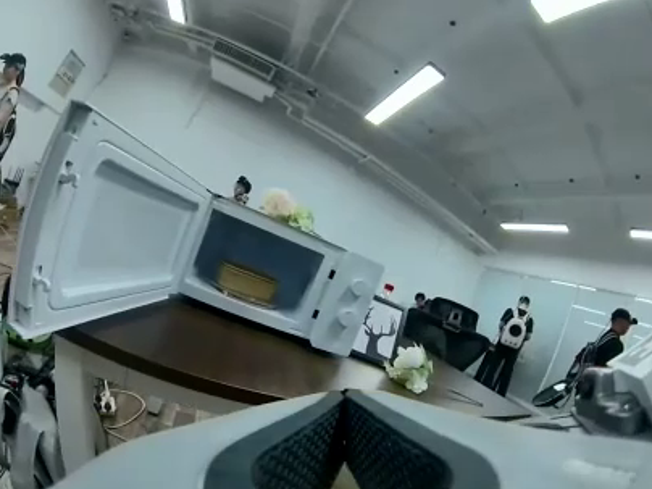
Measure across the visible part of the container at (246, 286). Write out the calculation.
Real size ≈ 15.1 cm
Edge pixels: (218, 275), (275, 294)
Size in pixels = √((275 − 218)² + (294 − 275)²) = 60 px
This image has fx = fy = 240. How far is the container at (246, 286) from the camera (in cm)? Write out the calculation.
Distance = focal length × real size ÷ size in pixels = 240 × 15.1 ÷ 60 = 60.4 cm
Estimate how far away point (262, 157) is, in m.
3.373
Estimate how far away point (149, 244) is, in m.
0.339
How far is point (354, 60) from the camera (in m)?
2.677
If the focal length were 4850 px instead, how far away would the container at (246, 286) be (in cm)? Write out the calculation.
Distance = focal length × real size ÷ size in pixels = 4850 × 15.1 ÷ 60 = 1220.6 cm
